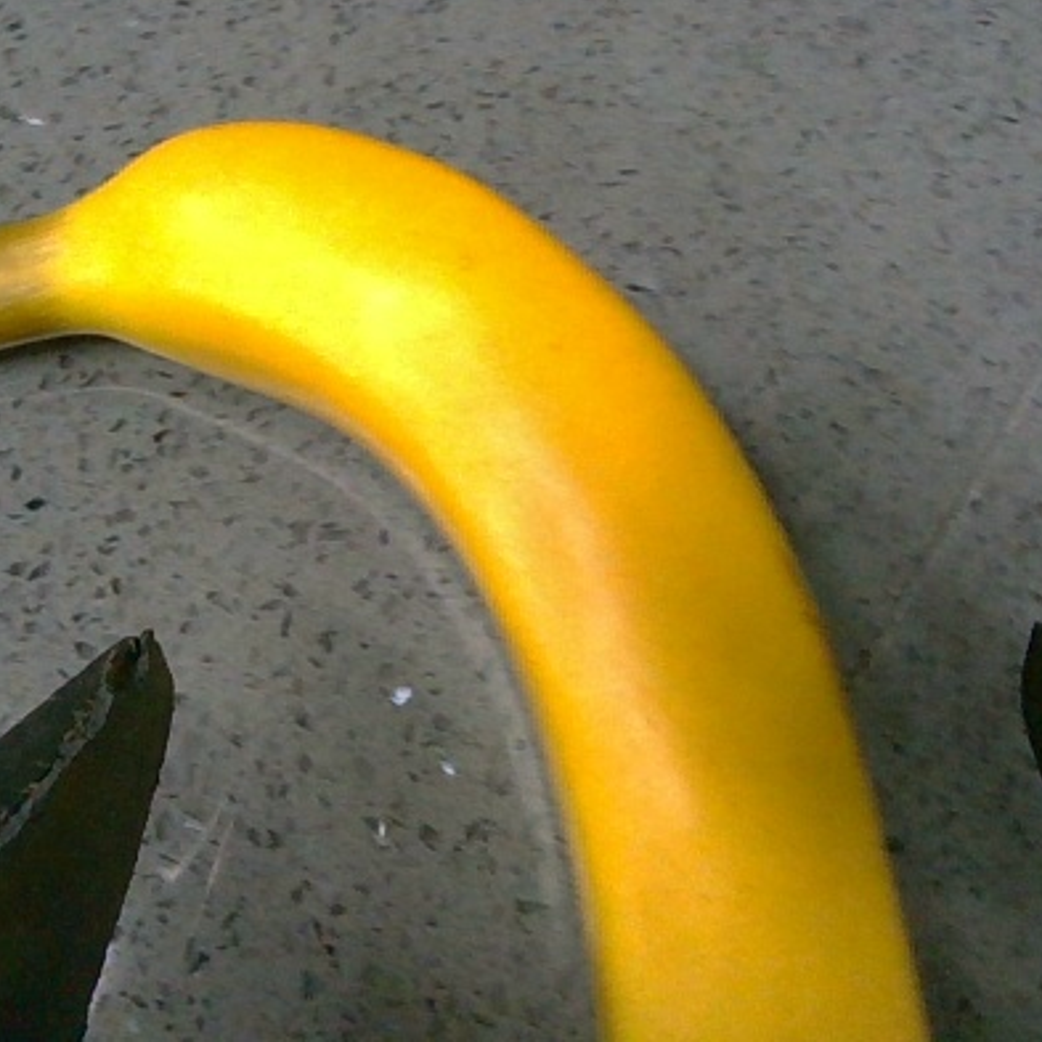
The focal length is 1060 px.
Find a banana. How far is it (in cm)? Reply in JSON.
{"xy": [322, 266], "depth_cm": 13.0}
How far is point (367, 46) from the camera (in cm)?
18.2
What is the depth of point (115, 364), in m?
0.161
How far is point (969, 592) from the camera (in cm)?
15.6
